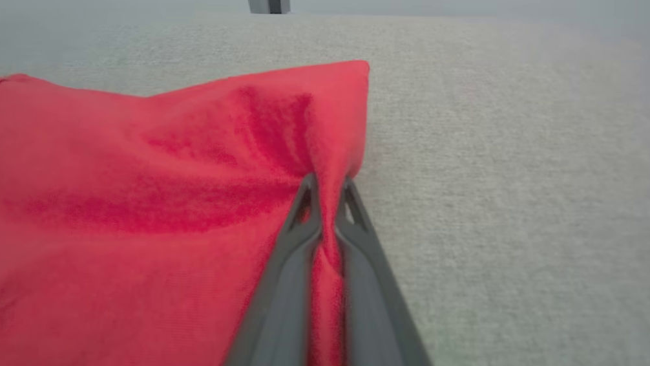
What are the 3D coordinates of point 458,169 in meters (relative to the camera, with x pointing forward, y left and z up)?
(0.153, -0.066, 0.007)

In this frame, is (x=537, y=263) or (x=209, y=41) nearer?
(x=537, y=263)

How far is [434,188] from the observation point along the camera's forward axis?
144mm

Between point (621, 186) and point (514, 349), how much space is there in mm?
110

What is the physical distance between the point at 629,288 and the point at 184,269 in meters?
0.171

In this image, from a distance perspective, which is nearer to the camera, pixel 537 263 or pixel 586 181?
pixel 537 263

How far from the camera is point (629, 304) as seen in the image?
0.359 ft

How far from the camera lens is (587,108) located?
0.191m

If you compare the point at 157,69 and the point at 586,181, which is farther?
the point at 157,69

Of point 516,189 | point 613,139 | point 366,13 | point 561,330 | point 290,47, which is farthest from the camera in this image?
point 366,13

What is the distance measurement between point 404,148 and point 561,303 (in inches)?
3.69

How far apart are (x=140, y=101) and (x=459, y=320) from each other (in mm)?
192

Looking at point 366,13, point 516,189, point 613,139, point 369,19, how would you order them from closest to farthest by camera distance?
point 516,189
point 613,139
point 369,19
point 366,13

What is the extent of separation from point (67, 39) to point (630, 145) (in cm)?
41.9

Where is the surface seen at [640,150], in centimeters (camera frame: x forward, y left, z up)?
(16.5, -17.6, 1.8)

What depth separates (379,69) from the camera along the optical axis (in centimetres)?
21.7

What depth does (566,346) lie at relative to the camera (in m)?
0.101

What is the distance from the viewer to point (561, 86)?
0.207m

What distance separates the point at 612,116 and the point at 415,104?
125mm

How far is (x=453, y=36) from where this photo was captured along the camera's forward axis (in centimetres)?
26.1

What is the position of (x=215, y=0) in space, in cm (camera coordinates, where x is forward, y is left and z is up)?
(57.9, 19.9, 33.2)

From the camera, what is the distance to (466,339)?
0.103 metres

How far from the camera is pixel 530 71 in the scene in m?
0.220
